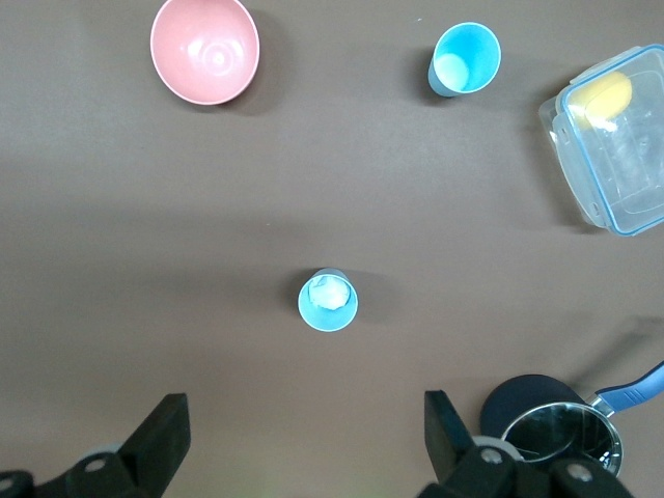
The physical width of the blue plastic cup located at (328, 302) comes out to 3.2 inches.
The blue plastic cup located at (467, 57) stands 2.4 inches high.
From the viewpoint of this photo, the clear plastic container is 18.9 inches away.
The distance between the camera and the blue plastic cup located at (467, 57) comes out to 20.1 inches.
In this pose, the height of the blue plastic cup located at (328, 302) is 2.2 inches.
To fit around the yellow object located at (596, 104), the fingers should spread 2.1 inches.
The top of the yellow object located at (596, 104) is 2.5 inches above the tabletop.
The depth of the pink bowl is 20.3 inches.
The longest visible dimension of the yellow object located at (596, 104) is 3.0 inches.
